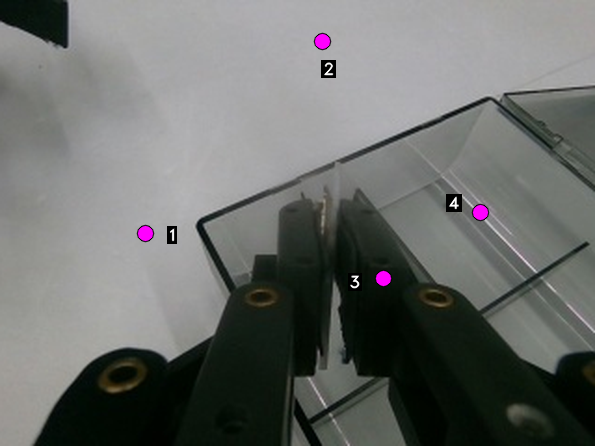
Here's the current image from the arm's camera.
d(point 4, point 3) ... 12.5cm
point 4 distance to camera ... 17.9cm
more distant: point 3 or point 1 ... point 1
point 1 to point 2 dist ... 15.8cm
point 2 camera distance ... 24.5cm
